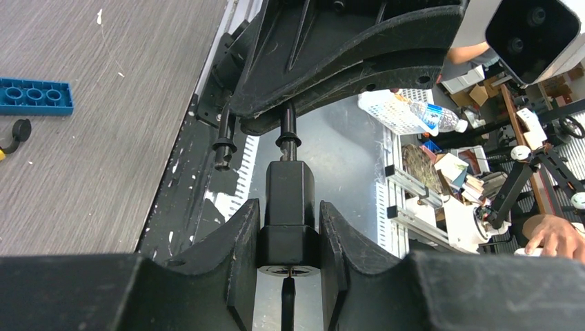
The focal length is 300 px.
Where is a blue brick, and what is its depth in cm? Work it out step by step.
Pixel: (31, 98)
Edge pixels: (36, 81), (36, 115)
Size in the image = 115 - 81 = 34 px
Actual size ≈ 3.8 cm
Distance from the camera = focal length · actual size / size in the image = 300 · 3.8 / 34 = 33.5 cm
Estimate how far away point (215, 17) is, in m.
0.556
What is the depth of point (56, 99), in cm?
32.3
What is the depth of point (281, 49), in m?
0.160
